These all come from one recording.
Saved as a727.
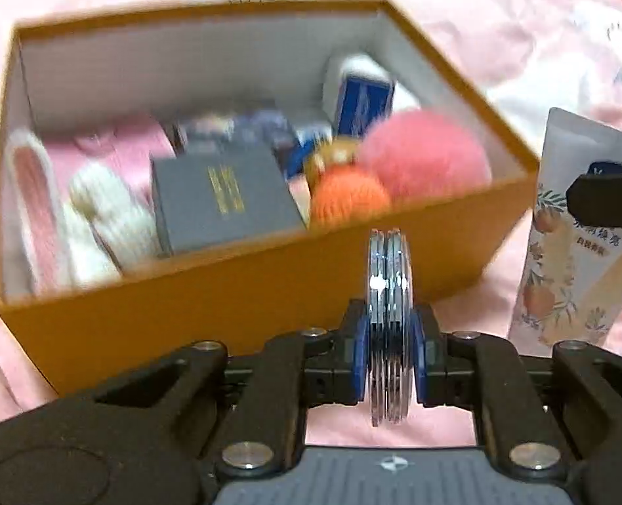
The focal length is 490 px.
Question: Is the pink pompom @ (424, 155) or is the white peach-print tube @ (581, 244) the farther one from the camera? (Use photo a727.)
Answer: The pink pompom.

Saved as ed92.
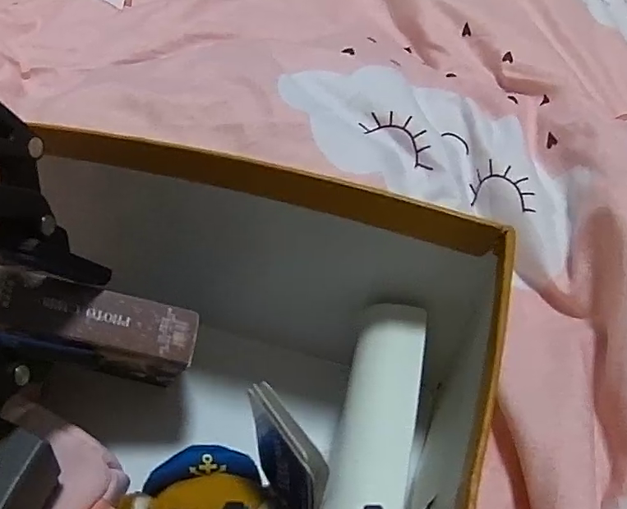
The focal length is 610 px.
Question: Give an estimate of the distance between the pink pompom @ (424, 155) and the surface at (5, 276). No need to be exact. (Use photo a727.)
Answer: 22cm.

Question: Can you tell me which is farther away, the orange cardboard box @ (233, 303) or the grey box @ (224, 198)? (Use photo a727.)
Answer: The grey box.

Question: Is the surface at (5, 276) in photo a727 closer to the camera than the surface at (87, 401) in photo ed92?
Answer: Yes.

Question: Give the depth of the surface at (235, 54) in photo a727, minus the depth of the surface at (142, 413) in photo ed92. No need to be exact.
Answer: 9cm.

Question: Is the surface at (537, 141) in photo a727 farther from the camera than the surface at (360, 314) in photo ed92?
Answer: Yes.

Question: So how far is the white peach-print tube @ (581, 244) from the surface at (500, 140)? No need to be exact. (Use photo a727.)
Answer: 14cm.

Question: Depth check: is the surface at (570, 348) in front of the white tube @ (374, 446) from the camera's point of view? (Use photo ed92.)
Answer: No.

